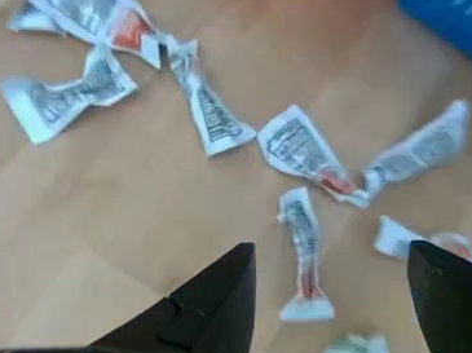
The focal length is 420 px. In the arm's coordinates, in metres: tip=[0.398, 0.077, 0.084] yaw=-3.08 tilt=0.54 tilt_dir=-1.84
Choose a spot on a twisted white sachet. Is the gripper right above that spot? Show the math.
Twisted white sachet: pixel (303, 260)
Spot straight below the gripper: (277, 254)
Error right in the image ≈ 0.012 m
Error up in the image ≈ -0.003 m
Image right, in the arm's axes = (cos(yaw), sin(yaw)) = (cos(-3.08), sin(-3.08)) = (-0.998, -0.062)
Image up, in the arm's axes = (-sin(yaw), cos(yaw)) = (0.062, -0.998)
Move = error right × image right + error up × image up = 0.012 × (-0.998, -0.062) + (-0.003) × (0.062, -0.998) = (-0.012, 0.002) m
Target = tip + move = (0.398, 0.077) + (-0.012, 0.002) = (0.386, 0.079) m
Distance to move = √((-0.012)² + 0.002²) = 0.012 m
Lined up (within 0.02 m)? 0.012 < 0.02, so yes
